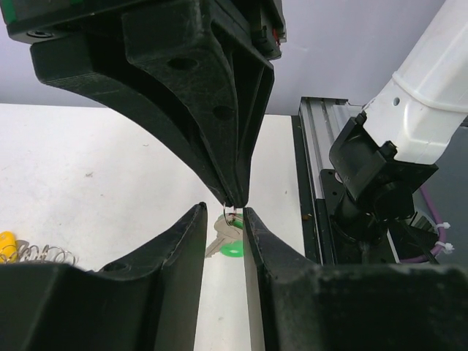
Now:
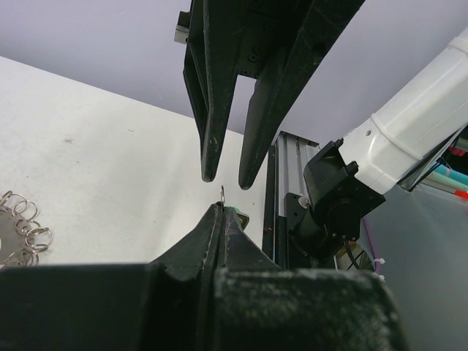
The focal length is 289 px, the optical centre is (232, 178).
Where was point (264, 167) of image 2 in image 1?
[290, 146]
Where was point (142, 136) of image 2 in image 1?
[158, 148]
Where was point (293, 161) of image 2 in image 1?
[322, 129]
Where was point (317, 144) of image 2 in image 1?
[346, 100]
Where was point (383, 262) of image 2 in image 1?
[448, 226]
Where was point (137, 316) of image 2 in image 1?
on the gripper
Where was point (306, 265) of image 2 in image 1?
[355, 252]
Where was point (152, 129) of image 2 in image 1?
hidden
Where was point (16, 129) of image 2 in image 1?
[40, 177]
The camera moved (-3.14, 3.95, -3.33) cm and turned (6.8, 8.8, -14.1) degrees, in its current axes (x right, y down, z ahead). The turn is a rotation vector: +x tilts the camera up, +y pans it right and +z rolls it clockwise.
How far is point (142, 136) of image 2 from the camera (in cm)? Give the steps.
Same point in image 1: (158, 148)
Lens distortion: small
Corrected for the turn = (158, 148) rotated by (-6.8, -8.8, 14.1) degrees = (116, 158)
Parallax in x = 116 - 142 = -26 px
Pixels from centre = 116 - 232 = -116 px
Depth = (focal length * move right - pixels from centre * move ahead) / parallax = (289 * (-3.14) - (-116) * (-3.33)) / (-26) = (-907.46 - 386.28) / (-26) = -1293.74 / (-26) = 49.8 cm
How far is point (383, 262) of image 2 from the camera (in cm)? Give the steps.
Same point in image 1: (448, 226)
Lens distortion: small
Corrected for the turn = (448, 226) rotated by (-6.8, -8.8, 14.1) degrees = (371, 299)
Parallax in y = 299 - 262 = 37 px
Pixels from centre = 299 - 178 = 121 px
Depth = (focal length * move down - pixels from centre * move ahead) / parallax = (289 * 3.95 - 121 * (-3.33)) / 37 = (1141.55 - (-402.93)) / 37 = 1544.48 / 37 = 41.7 cm
